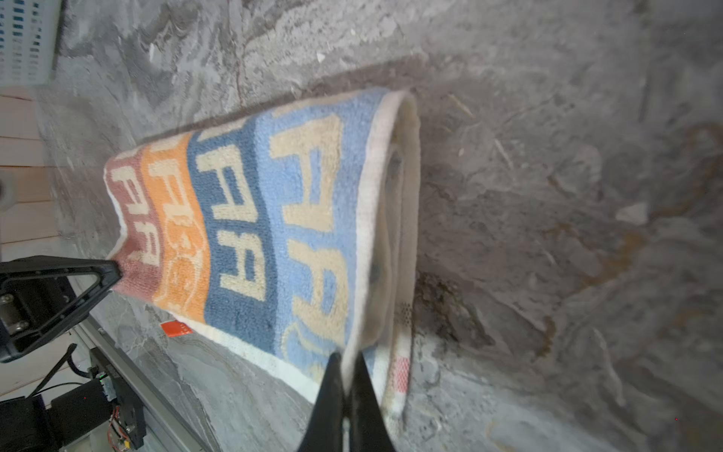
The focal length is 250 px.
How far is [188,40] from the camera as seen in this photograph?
0.166m

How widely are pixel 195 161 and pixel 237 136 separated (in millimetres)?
44

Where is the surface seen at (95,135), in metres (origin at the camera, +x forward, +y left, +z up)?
(0.291, 0.288, 0.093)

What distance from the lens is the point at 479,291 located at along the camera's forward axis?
92 mm

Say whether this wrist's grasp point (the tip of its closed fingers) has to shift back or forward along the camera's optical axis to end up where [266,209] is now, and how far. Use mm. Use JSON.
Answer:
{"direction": "forward", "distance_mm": 29}

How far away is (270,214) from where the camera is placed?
0.123 m

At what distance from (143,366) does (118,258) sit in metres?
0.176

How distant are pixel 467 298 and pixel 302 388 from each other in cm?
8.7

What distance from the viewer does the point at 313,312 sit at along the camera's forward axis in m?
0.114

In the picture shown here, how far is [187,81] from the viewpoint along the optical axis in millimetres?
174

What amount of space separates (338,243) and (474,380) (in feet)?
0.240

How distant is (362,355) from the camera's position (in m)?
0.087

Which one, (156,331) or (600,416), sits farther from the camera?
(156,331)

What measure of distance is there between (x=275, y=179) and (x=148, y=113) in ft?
0.585

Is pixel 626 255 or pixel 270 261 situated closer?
pixel 626 255

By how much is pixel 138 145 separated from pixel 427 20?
0.860ft

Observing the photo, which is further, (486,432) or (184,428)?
(184,428)

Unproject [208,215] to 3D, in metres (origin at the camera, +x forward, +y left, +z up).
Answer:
(0.156, 0.084, 0.003)

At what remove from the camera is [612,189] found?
0.070m

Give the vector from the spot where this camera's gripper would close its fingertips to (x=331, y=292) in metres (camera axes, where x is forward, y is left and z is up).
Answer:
(0.010, 0.005, 0.023)

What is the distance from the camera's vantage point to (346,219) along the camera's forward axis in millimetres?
91

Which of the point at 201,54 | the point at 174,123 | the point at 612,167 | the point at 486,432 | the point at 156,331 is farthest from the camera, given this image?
the point at 156,331

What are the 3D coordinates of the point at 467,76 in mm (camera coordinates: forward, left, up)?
(85, -41, 46)

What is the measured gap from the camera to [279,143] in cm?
10.6

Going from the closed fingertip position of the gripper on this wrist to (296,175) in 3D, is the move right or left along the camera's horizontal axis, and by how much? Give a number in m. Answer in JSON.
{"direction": "left", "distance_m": 0.019}

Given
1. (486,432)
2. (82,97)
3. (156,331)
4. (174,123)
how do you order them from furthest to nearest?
(82,97), (156,331), (174,123), (486,432)

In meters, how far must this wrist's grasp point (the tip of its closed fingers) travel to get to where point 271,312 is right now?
0.056
